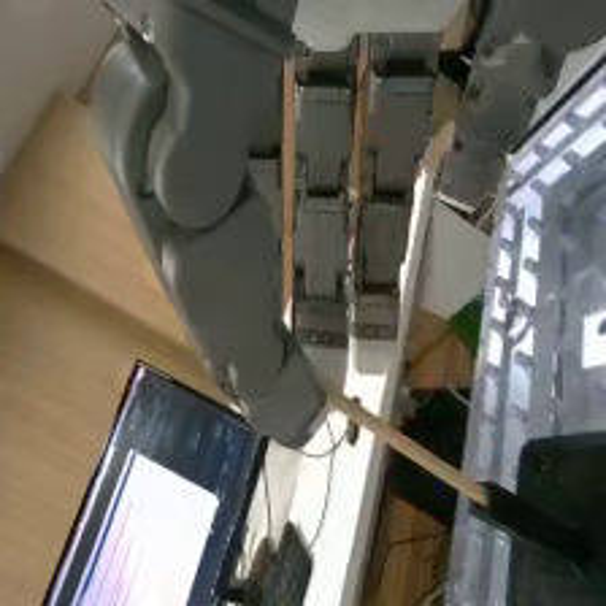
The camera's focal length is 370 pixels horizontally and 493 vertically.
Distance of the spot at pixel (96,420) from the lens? 2.32 m.
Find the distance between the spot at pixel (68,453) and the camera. 2.27 m.
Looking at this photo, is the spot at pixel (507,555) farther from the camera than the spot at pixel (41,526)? No.
